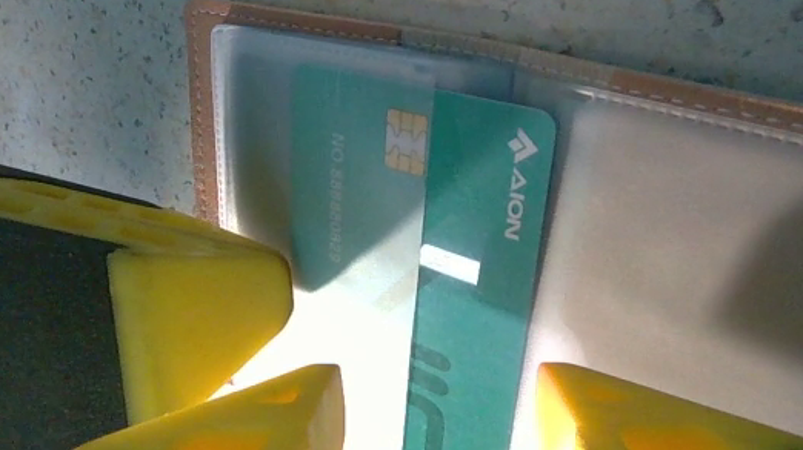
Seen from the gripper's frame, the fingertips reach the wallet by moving 4.3 centimetres right, 2.1 centimetres up and 0.6 centimetres forward.
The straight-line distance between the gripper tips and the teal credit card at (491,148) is 4.1 centimetres.
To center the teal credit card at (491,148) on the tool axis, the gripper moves 0.9 centimetres right and 3.0 centimetres up.
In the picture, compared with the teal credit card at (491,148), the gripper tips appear lower.
